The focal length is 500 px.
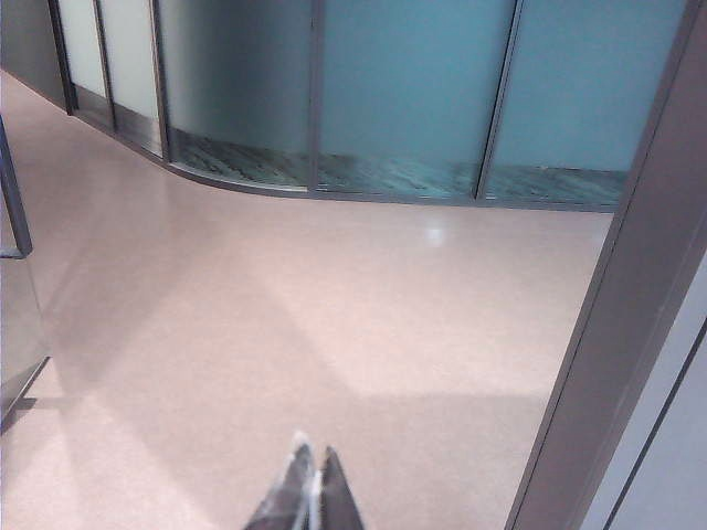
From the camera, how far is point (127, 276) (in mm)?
1825

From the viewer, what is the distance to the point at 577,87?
2534 mm

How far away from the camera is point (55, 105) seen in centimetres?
359.1

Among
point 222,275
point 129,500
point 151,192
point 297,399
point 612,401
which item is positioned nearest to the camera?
point 612,401

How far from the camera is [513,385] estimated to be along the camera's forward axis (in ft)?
4.907

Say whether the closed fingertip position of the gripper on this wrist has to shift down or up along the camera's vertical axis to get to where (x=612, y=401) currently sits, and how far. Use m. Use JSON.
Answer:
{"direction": "down", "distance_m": 0.064}

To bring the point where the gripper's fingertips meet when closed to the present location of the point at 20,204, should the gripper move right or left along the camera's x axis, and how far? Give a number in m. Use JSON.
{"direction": "left", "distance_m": 0.765}

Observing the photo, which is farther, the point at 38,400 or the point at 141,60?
the point at 141,60

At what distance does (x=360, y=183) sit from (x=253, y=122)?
63.1cm

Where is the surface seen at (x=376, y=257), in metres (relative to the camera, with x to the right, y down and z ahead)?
(0.056, -0.036, 2.120)

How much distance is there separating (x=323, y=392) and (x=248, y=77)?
169.2 centimetres

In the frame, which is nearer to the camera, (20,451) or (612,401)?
(612,401)

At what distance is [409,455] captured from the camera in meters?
1.236

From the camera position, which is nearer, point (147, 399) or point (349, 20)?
point (147, 399)

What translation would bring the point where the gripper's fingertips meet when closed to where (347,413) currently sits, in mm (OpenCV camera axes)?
(-32, 354, 1240)

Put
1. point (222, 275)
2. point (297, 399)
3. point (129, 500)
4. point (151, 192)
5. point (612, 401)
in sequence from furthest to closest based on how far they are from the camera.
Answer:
1. point (151, 192)
2. point (222, 275)
3. point (297, 399)
4. point (129, 500)
5. point (612, 401)

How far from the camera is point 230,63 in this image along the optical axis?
241.5cm

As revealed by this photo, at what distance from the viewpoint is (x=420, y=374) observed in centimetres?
149.7

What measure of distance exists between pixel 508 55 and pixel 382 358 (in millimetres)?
1699

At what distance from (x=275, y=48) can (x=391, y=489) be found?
2012mm

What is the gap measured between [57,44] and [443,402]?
126.75 inches

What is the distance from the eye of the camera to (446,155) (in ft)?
8.728

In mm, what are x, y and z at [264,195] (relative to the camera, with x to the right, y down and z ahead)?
(-511, -366, 2603)

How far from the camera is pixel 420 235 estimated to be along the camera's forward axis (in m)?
2.354

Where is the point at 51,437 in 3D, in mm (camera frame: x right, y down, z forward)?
(-736, 406, 1189)

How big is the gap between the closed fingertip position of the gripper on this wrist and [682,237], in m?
0.316

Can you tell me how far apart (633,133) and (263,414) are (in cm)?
243.1
